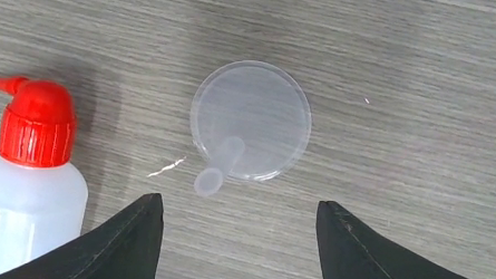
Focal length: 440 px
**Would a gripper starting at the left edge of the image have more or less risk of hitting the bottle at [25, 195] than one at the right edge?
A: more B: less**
A

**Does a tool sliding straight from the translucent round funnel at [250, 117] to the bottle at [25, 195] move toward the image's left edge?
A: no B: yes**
B

